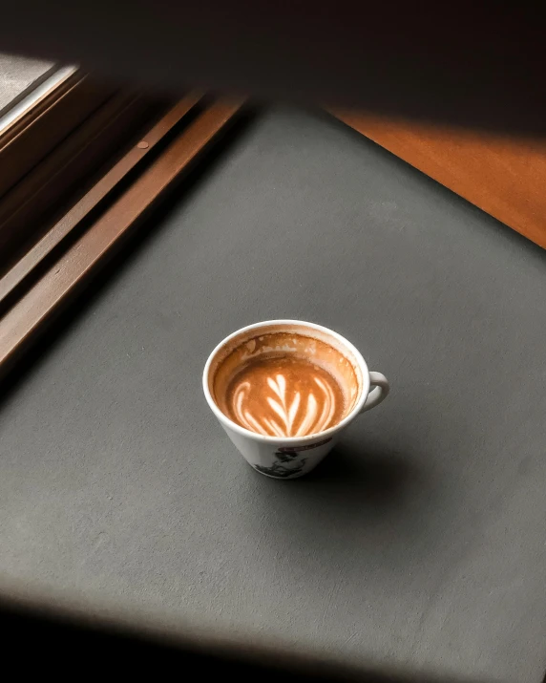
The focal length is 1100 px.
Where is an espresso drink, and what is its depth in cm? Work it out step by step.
Position in the image: (284, 385)
Edges: (214, 383), (357, 387)
Size in pixels = sqrt((357 - 214)^2 + (387 - 383)^2) = 143 px
Physical size: about 8.0 cm
Depth = focal length * physical size / size in pixels = 1100 * 8.0 / 143 = 61.5 cm
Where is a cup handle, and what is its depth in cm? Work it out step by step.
Position in the image: (376, 391)
Edges: (365, 412), (383, 374)
Size in pixels = sqrt((383 - 365)^2 + (412 - 374)^2) = 42 px
Physical size: about 2.3 cm
Depth = focal length * physical size / size in pixels = 1100 * 2.3 / 42 = 60.2 cm
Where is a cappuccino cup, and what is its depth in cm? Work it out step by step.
Position in the image: (288, 393)
Edges: (206, 396), (388, 387)
Size in pixels = sqrt((388 - 206)^2 + (396 - 387)^2) = 182 px
Physical size: about 10.1 cm
Depth = focal length * physical size / size in pixels = 1100 * 10.1 / 182 = 61.0 cm
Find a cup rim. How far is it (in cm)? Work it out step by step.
Position in the image: (286, 439)
Edges: (204, 388), (368, 384)
Size in pixels = sqrt((368 - 204)^2 + (388 - 384)^2) = 164 px
Physical size: about 8.6 cm
Depth = focal length * physical size / size in pixels = 1100 * 8.6 / 164 = 57.7 cm
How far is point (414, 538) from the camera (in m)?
0.599
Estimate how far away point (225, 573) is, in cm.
58.9
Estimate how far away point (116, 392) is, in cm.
66.8
